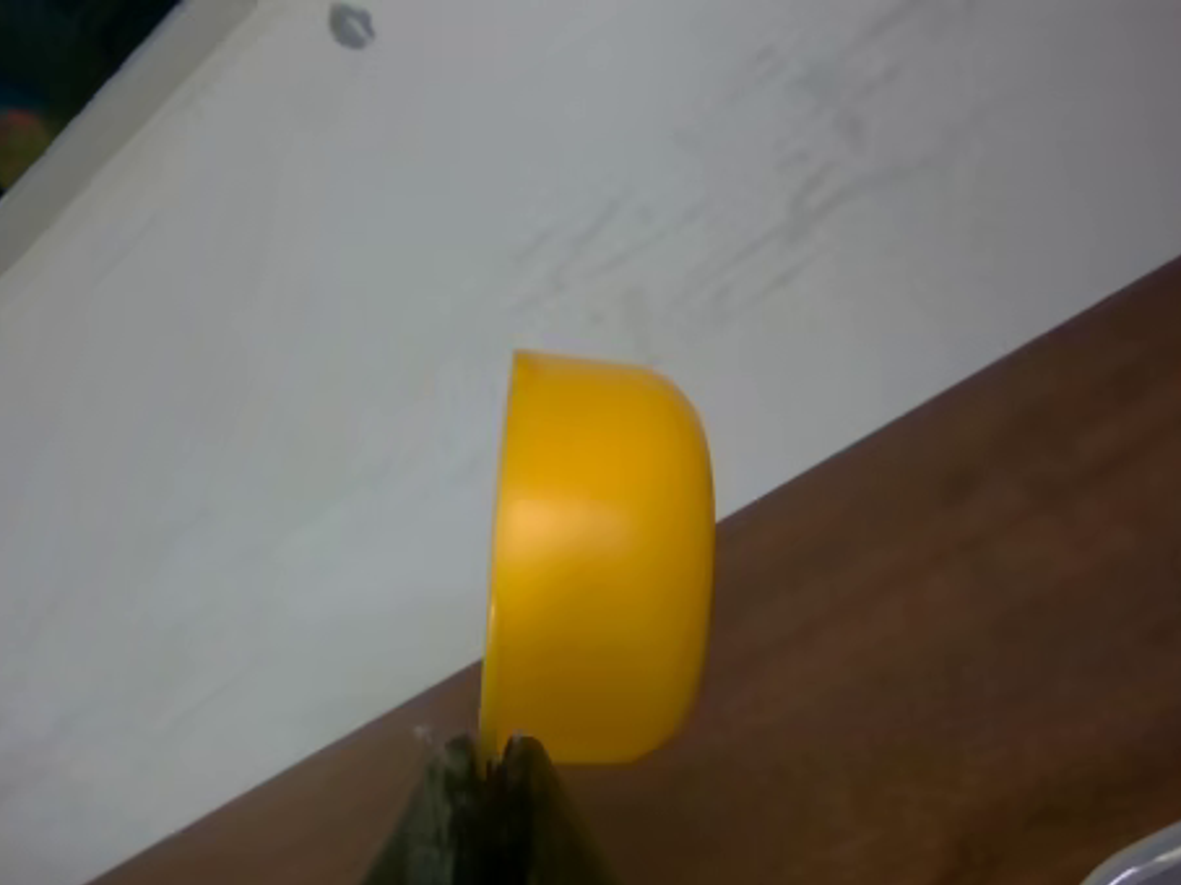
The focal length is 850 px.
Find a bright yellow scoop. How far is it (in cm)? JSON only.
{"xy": [602, 560], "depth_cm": 10.5}
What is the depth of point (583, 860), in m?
0.07
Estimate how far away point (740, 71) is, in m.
0.38
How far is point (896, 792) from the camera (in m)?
0.33
